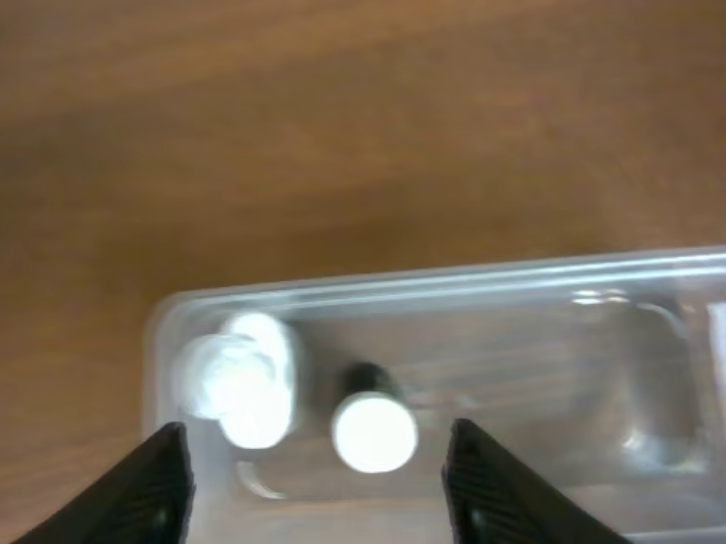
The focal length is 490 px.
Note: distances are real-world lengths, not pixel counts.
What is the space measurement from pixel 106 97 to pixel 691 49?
0.43 metres

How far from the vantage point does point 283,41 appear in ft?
1.19

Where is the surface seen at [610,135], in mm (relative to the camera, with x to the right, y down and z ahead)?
(170, -95, 353)

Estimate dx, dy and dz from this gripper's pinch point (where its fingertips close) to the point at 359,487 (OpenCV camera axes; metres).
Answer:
(0.006, 0.100, 0.209)

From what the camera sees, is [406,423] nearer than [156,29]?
Yes

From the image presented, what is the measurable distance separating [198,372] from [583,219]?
27.2 centimetres

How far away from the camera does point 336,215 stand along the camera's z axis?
13.27 inches

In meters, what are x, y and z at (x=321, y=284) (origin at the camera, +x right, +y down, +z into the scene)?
(-0.028, 0.009, 0.328)

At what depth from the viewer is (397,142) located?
0.35 metres

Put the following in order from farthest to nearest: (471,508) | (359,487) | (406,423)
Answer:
(359,487) → (406,423) → (471,508)

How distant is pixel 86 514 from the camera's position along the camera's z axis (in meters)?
0.06

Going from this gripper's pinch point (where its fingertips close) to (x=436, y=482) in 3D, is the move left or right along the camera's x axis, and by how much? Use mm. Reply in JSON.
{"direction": "right", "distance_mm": 53}

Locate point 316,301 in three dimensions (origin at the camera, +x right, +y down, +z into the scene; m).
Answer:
(-0.031, 0.019, 0.325)

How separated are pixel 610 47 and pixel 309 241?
0.847ft

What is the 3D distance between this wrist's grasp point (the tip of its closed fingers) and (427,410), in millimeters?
231

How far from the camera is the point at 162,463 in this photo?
0.254ft

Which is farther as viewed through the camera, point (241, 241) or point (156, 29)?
point (156, 29)

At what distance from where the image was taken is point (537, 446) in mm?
311

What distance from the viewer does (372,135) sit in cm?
34.9

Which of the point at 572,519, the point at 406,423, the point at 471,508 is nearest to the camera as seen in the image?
the point at 572,519

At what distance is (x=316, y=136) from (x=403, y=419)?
8.68 inches

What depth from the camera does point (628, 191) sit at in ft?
1.13

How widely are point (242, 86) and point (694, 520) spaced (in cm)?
40.6

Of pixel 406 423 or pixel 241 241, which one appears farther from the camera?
pixel 241 241

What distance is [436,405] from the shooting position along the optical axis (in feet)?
1.03

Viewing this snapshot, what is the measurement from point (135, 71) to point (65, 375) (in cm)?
22.7

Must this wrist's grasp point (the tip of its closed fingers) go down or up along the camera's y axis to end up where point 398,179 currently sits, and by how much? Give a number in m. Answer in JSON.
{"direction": "up", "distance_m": 0.098}
